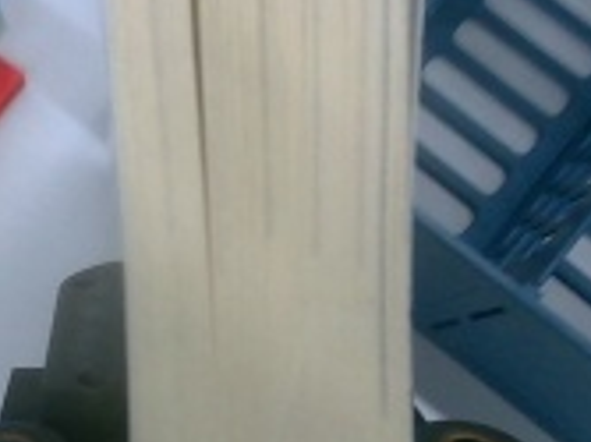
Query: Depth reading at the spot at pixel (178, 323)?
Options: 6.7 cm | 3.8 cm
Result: 6.7 cm
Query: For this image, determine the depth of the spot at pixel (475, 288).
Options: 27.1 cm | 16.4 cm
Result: 27.1 cm
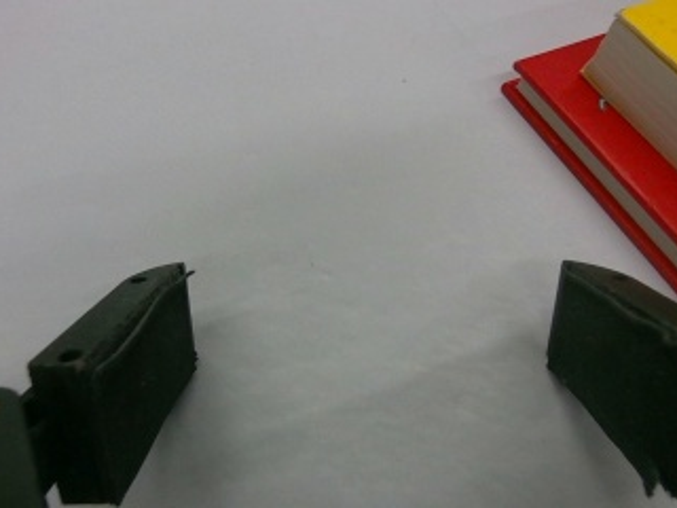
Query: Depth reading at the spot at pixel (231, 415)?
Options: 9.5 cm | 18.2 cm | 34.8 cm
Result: 9.5 cm
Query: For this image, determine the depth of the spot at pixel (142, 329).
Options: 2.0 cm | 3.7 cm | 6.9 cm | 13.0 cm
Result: 6.9 cm
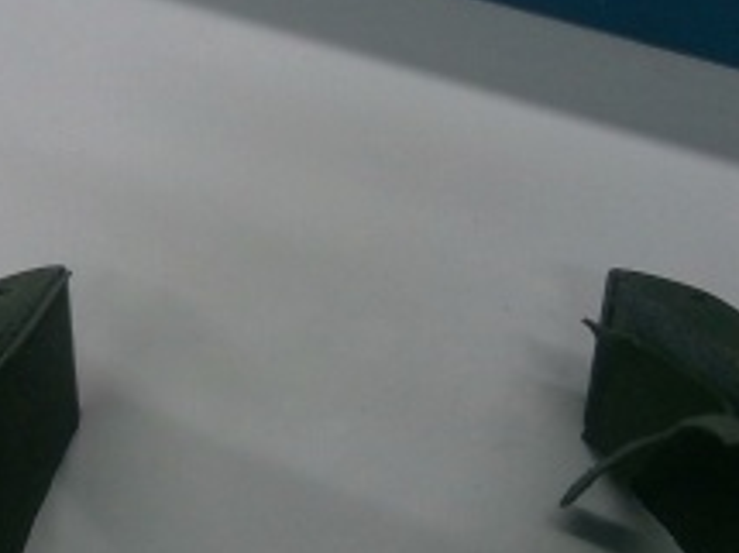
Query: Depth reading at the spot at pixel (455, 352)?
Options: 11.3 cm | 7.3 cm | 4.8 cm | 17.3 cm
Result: 11.3 cm
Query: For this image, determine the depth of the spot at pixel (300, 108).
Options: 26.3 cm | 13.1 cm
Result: 13.1 cm
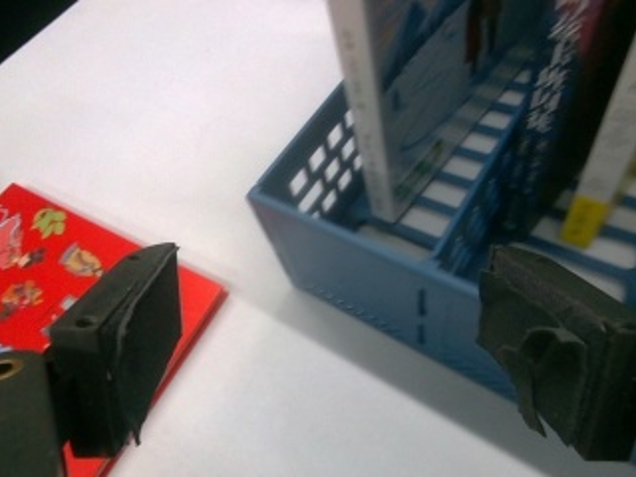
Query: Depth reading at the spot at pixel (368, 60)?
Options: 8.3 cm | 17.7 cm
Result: 17.7 cm
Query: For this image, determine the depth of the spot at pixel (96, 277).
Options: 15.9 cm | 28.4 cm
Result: 28.4 cm
